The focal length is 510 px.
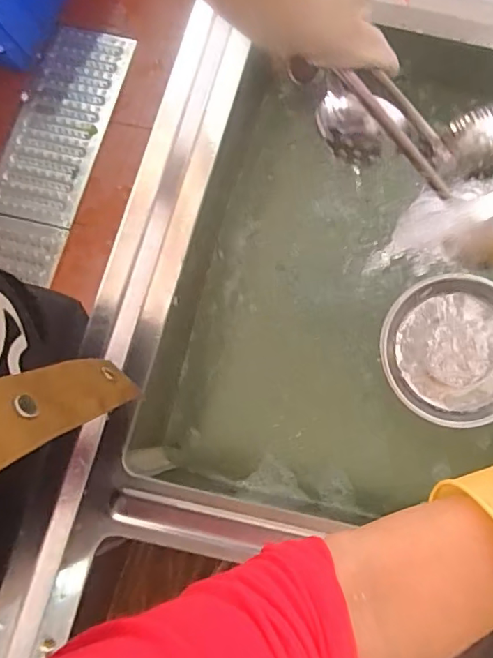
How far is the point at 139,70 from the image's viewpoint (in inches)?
59.99

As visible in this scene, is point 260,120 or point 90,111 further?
point 90,111

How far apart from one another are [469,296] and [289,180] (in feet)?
0.84

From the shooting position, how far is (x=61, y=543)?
50.0 centimetres

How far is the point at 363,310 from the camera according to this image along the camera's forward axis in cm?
55.6

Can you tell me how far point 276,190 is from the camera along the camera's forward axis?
0.61 meters

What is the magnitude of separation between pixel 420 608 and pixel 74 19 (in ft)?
5.71

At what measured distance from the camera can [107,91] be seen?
5.036 ft

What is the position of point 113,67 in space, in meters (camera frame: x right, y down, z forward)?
(-0.334, -0.732, 1.526)

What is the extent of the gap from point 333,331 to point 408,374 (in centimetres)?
9.7

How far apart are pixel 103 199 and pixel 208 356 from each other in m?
1.02

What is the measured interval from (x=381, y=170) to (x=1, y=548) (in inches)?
20.73

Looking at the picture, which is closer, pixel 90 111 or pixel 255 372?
pixel 255 372

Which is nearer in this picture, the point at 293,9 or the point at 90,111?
the point at 293,9

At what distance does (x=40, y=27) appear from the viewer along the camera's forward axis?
156.2 cm

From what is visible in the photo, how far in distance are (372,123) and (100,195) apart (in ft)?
4.15

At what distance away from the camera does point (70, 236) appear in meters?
1.50

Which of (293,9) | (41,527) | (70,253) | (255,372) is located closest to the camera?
(293,9)

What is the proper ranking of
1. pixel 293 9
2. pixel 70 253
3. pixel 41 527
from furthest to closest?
pixel 70 253 → pixel 41 527 → pixel 293 9

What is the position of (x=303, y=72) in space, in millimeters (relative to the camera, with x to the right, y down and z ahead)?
(43, -174, 337)

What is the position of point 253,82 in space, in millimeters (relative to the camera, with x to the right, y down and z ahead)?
(19, -306, 635)

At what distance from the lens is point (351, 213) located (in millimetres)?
582

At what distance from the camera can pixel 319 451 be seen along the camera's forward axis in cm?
54.1
